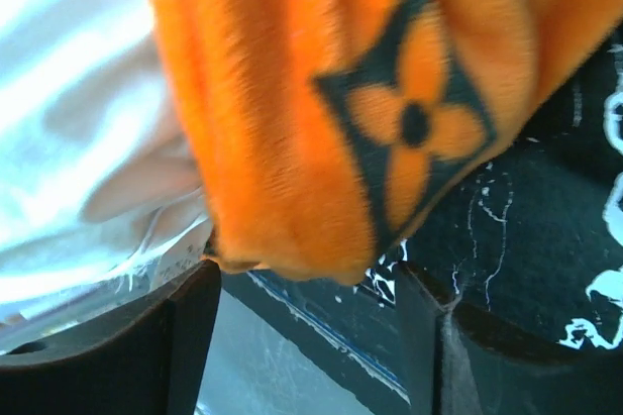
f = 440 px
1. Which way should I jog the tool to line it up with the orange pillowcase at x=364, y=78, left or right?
right
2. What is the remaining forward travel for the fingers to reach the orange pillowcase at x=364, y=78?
13 mm
